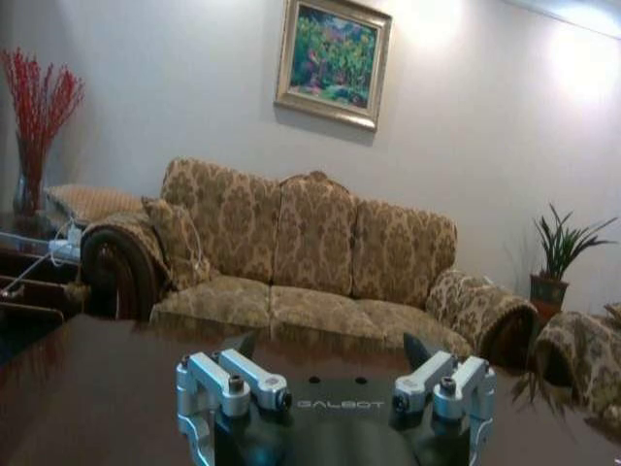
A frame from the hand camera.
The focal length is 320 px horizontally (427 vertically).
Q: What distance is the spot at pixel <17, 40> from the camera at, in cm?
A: Maybe 202.0 centimetres.
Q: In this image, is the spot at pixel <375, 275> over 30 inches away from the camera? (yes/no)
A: yes
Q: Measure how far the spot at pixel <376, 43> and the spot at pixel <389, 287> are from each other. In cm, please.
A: Around 134.5 centimetres, point to point.
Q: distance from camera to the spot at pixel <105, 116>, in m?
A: 2.109 metres.
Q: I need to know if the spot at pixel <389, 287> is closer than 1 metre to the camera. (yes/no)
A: no
